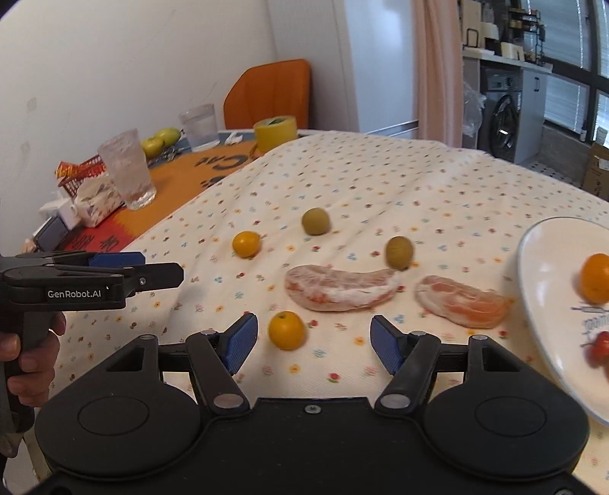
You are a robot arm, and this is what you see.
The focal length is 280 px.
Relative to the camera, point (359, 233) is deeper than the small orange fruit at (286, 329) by 9 centimetres.
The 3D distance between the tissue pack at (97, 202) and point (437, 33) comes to 122 centimetres.
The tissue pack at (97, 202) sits 39 centimetres from the camera.
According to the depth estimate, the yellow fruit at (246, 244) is 26 centimetres from the camera.
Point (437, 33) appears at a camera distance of 78 centimetres.
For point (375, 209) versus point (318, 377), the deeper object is point (375, 209).
